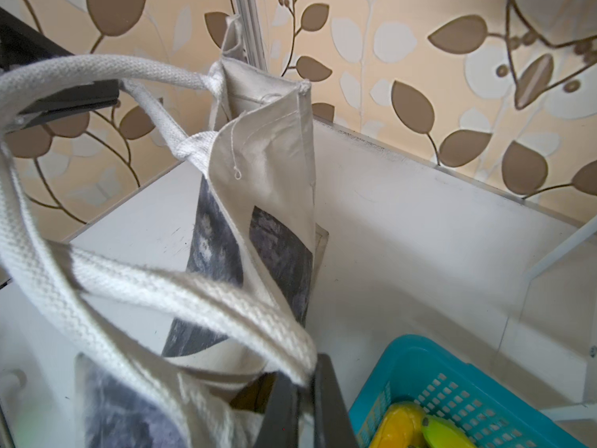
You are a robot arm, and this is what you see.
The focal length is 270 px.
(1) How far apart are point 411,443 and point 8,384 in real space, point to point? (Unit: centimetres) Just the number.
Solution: 51.0
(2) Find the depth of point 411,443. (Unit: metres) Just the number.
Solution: 0.254
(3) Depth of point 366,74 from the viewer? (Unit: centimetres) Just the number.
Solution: 54.5
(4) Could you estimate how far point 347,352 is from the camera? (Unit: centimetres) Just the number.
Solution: 35.4
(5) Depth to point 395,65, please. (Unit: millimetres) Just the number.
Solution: 494
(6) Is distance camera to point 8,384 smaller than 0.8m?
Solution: Yes
